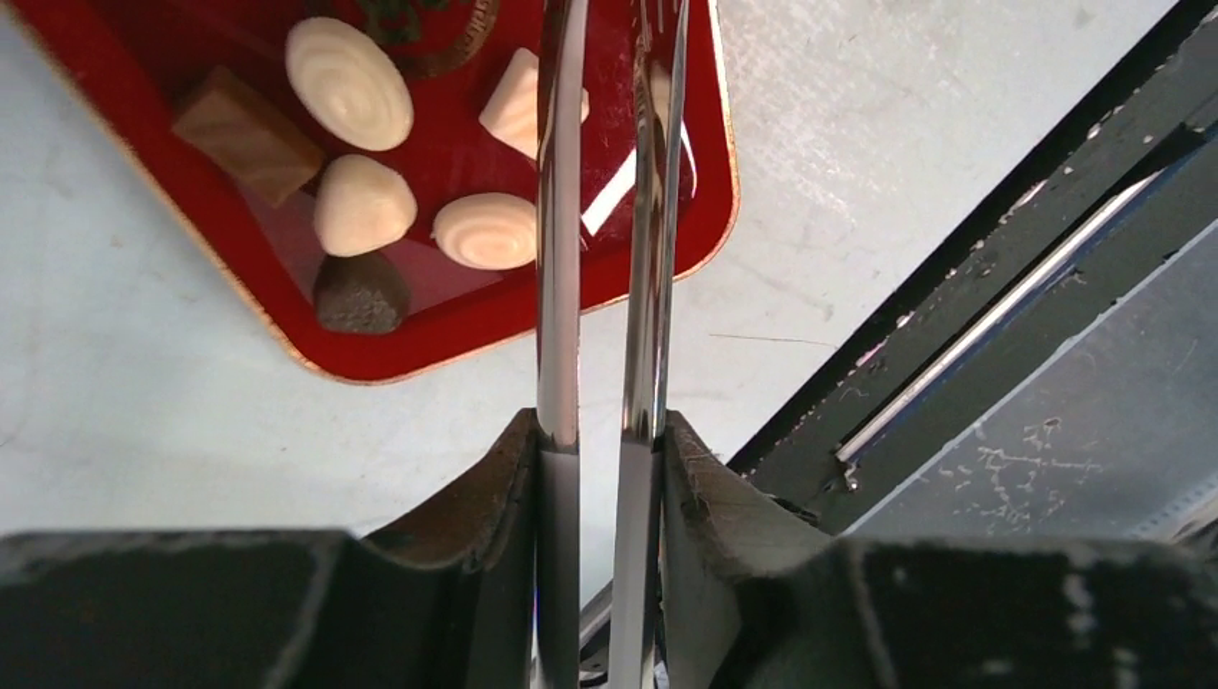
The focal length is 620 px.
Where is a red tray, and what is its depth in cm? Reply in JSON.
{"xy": [132, 49], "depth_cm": 16.5}
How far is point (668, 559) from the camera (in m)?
0.097
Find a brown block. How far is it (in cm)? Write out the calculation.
Position in the image: (230, 122)
Opposite edges: (225, 170), (273, 107)
Size in the image = sqrt((273 - 225)**2 + (170 - 107)**2) = 79 px
True size ~ 2.3 cm
Depth = focal length * true size / size in the image = 620 * 2.3 / 79 = 18.1 cm
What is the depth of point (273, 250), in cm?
20.8
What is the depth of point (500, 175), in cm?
21.3
